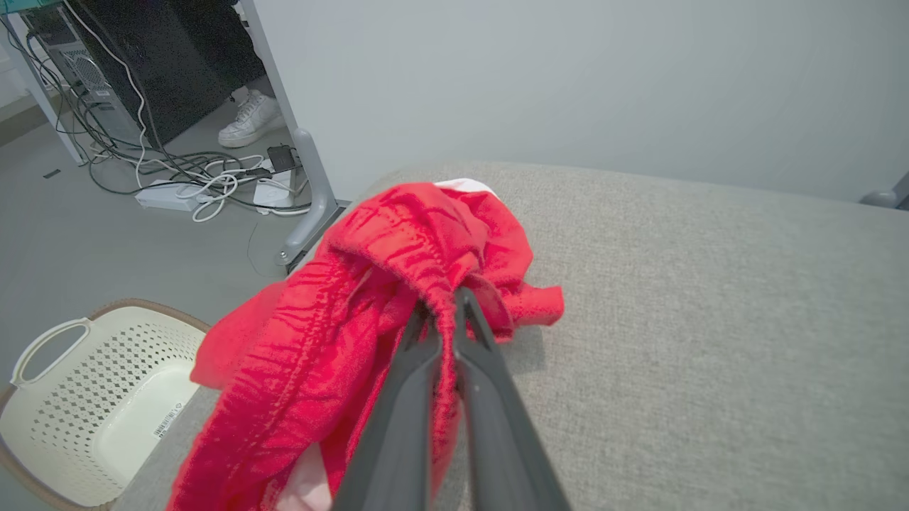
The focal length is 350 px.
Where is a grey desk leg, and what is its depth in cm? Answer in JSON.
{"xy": [323, 208], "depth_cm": 79.1}
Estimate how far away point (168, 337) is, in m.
0.60
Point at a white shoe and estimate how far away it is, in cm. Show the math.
Position in the image: (260, 118)
Endpoints: (239, 106), (257, 140)
Size in pixels = √((257 − 239)² + (140 − 106)²) = 38 px
Physical size ≈ 13.0 cm
Distance from the camera = focal length × physical size / size in pixels = 350 × 13.0 / 38 = 119.7 cm
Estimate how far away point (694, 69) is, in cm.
43.3
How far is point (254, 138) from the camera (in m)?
1.16
